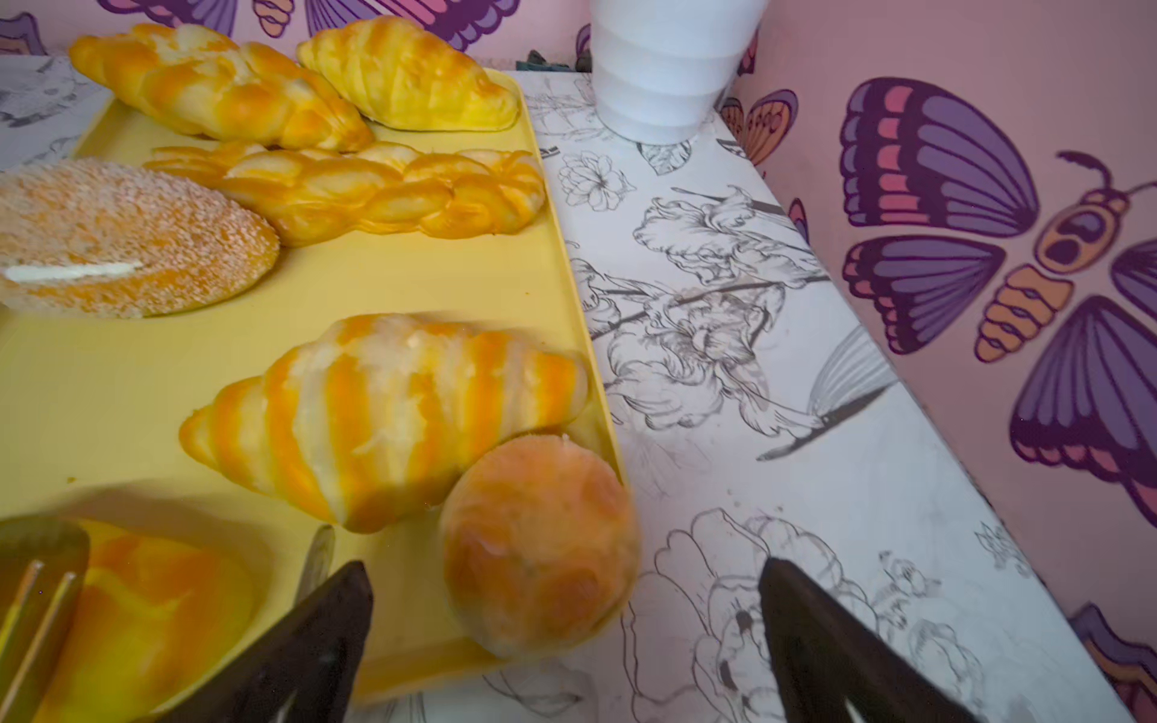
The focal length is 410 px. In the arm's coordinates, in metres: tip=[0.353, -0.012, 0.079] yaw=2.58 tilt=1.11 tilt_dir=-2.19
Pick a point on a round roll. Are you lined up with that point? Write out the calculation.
Round roll: pixel (539, 545)
Where the gripper would land, going straight down: (557, 606)
Offset right in the picture ≈ -0.006 m
Offset up in the picture ≈ 0.015 m
Picture right, in the arm's axes = (cos(yaw), sin(yaw)) = (cos(2.58), sin(2.58)) = (-0.846, 0.533)
Picture up, in the arm's axes = (-sin(yaw), cos(yaw)) = (-0.533, -0.846)
Move = offset right * picture right + offset up * picture up = -0.006 * (-0.846, 0.533) + 0.015 * (-0.533, -0.846) = (-0.003, -0.016) m
New position = tip + move = (0.353, -0.012) + (-0.003, -0.016) = (0.350, -0.028) m
Length of the move = sqrt((-0.003)^2 + (-0.016)^2) = 0.016 m
Lined up (within 0.02 m)? 0.016 < 0.02, so yes
